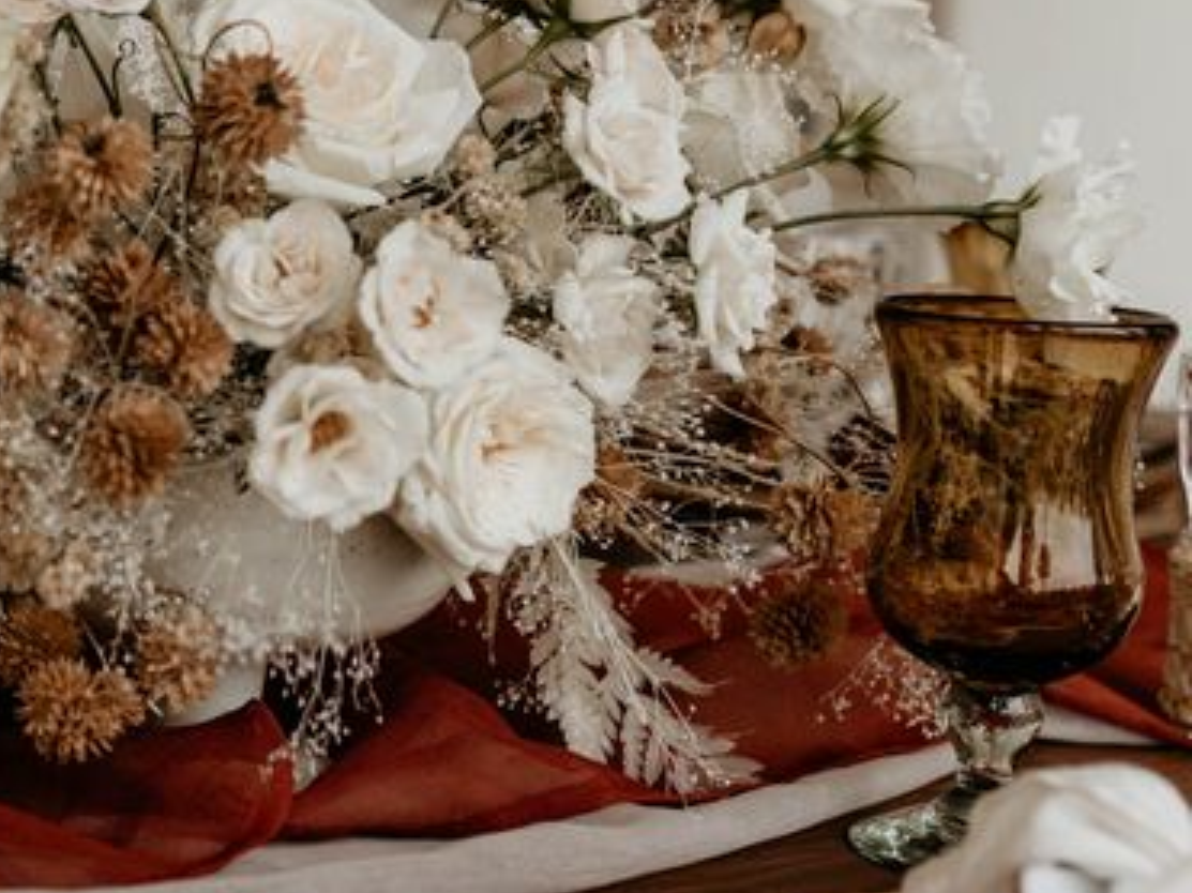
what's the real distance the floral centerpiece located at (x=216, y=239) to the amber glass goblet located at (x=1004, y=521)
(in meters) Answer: 0.263 m
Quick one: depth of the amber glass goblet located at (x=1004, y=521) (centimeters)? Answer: 117.4 cm
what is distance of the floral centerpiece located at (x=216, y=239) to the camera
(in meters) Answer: 1.167 m
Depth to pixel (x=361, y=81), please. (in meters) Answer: 1.164 m
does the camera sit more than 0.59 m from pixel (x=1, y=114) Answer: yes
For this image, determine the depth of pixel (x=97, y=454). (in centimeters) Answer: 112.6 cm
